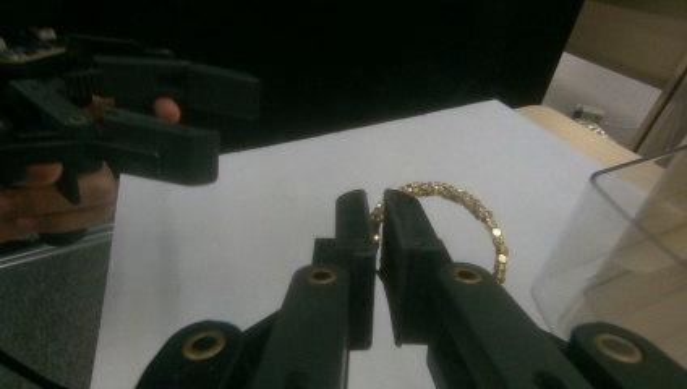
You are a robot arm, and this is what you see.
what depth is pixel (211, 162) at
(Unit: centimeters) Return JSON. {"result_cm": 13.9}
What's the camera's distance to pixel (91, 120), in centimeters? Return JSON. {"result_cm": 12.6}
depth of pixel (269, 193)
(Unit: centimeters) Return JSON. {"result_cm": 35.6}
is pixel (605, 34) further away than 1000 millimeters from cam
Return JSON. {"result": true}
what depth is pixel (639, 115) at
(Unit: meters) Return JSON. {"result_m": 1.749}
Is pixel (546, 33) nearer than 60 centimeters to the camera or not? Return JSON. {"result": false}
